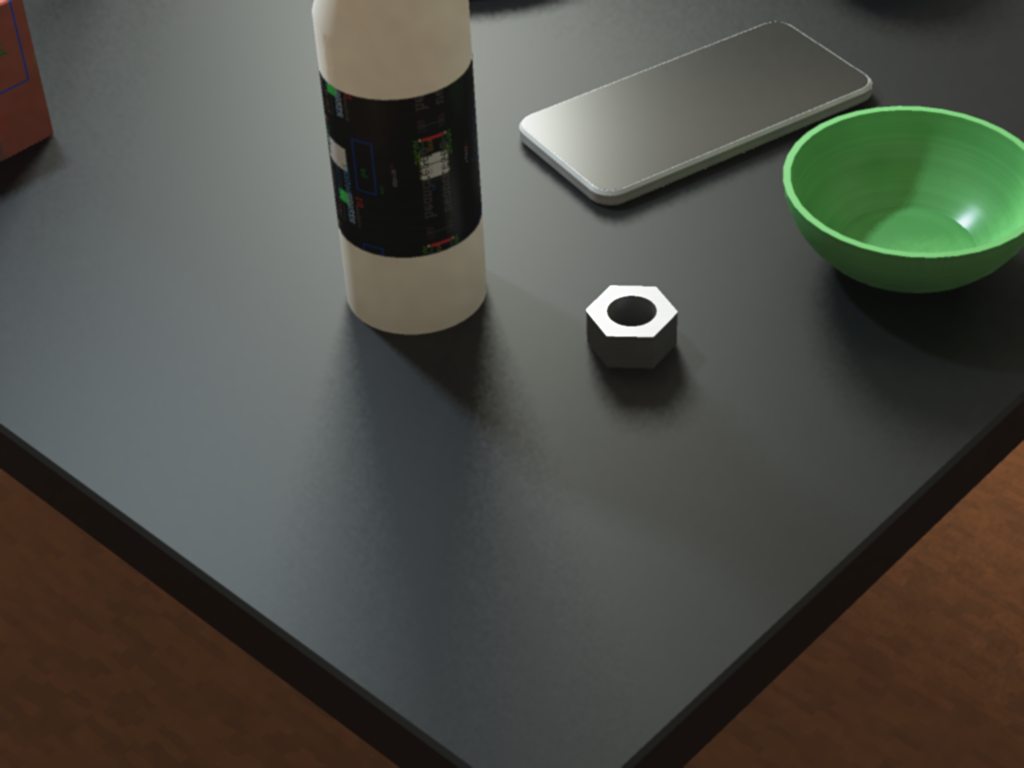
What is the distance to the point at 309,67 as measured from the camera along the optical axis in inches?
38.48

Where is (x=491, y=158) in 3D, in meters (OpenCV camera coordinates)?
(-0.010, -0.105, 0.910)

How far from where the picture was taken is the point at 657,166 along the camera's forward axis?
885 millimetres

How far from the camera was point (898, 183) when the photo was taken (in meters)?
0.86

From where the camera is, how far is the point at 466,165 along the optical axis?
777 millimetres

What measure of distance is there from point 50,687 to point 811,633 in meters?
1.16

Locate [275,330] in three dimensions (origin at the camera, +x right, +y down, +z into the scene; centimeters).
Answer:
(-9.9, -2.2, 82.1)

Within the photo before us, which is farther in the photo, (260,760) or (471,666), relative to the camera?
(260,760)

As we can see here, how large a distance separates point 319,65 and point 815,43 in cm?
30.6

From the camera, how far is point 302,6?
40.29 inches

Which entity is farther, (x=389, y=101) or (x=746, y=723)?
(x=746, y=723)

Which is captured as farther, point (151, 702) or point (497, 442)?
point (151, 702)

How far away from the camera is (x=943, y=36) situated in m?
0.97

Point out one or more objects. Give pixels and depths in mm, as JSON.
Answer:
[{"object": "phone", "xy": [693, 112], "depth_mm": 917}]

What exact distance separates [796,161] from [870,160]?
1.81 inches

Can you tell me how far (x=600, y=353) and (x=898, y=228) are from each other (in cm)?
15.3

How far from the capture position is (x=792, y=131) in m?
0.91

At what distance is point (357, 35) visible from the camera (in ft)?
2.38
